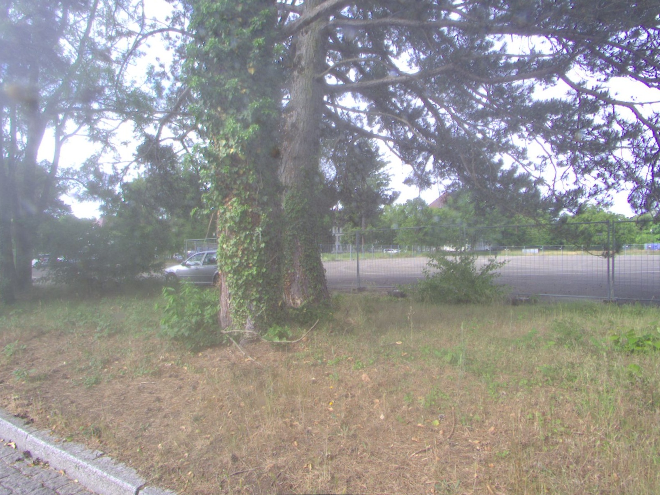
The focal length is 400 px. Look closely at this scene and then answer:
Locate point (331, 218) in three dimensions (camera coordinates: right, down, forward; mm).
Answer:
(49, -1026, 15194)

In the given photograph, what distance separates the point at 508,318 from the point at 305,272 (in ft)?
11.1

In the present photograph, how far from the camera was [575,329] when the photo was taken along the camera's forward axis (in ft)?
18.1

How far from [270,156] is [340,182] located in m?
8.89

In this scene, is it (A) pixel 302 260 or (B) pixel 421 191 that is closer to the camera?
(A) pixel 302 260

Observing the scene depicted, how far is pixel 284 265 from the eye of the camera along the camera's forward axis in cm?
495

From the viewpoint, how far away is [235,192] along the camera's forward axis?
4676mm

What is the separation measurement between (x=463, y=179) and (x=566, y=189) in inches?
213

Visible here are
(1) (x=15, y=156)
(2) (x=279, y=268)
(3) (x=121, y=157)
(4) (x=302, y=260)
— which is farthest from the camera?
(1) (x=15, y=156)

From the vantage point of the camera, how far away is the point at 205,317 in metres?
4.80

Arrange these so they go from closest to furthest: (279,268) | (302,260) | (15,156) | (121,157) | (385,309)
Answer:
(279,268)
(302,260)
(385,309)
(121,157)
(15,156)

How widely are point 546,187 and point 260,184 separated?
6641mm

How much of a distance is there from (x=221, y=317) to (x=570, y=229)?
7.62 meters

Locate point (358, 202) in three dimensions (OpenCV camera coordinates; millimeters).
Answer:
(949, -1469, 13864)

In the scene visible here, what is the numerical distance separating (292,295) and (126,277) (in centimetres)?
699

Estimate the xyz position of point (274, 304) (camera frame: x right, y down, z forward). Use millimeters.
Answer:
(-681, 663, 4884)

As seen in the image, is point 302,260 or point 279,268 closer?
point 279,268

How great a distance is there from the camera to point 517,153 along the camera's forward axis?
28.9ft

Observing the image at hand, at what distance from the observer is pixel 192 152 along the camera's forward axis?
4.52m

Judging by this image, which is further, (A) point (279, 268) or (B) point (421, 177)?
(B) point (421, 177)

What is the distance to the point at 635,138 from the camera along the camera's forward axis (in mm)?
6962

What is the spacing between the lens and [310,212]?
7.30 meters

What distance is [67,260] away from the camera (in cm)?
1067
